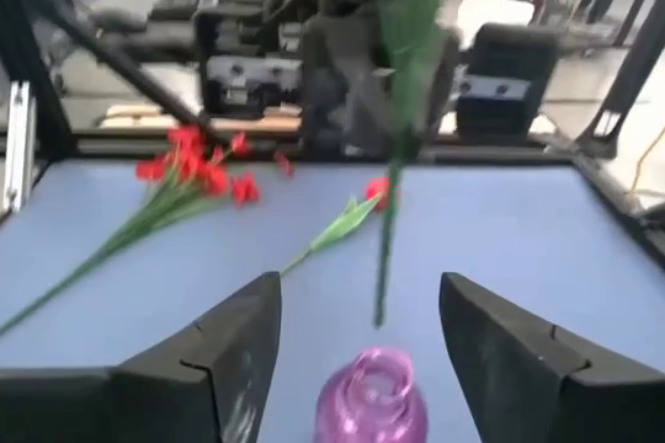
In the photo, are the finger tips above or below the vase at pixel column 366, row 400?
Above.
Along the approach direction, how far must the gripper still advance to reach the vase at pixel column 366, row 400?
5.1 cm.
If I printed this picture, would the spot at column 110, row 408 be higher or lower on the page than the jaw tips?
Lower.
